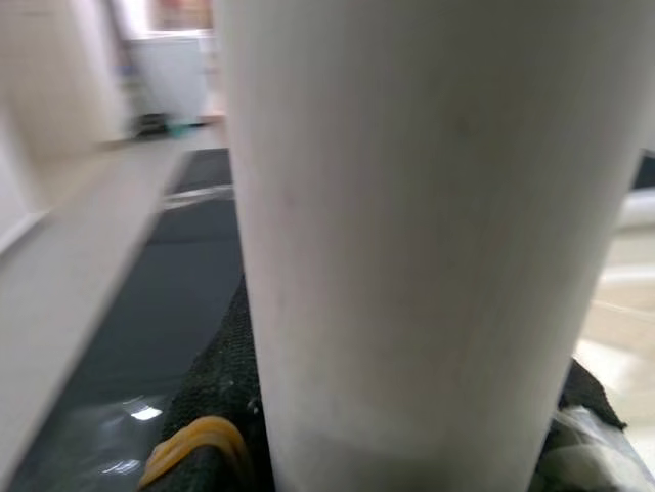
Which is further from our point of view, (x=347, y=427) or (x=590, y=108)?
(x=347, y=427)

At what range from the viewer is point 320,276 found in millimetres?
53

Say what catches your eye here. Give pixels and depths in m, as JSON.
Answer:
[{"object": "leg", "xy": [409, 246], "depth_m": 0.048}]

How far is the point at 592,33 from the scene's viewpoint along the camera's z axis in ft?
0.127

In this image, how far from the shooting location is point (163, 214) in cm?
49.4

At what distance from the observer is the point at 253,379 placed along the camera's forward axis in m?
0.064

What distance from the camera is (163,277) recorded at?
15.19 inches

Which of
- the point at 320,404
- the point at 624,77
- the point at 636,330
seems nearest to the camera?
the point at 624,77

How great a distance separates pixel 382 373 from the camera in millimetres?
57

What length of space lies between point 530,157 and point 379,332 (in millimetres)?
27

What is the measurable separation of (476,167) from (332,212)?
1.7 cm

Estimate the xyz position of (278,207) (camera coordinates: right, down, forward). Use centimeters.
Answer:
(-0.6, -0.5, 5.2)

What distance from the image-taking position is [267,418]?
6.3 cm

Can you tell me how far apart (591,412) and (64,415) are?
0.982 feet

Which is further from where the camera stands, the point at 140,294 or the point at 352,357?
the point at 140,294

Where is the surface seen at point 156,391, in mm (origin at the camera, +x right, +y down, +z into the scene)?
(-116, 98, 276)

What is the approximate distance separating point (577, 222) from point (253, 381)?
50 millimetres

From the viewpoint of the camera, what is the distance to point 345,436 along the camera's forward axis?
0.063 m
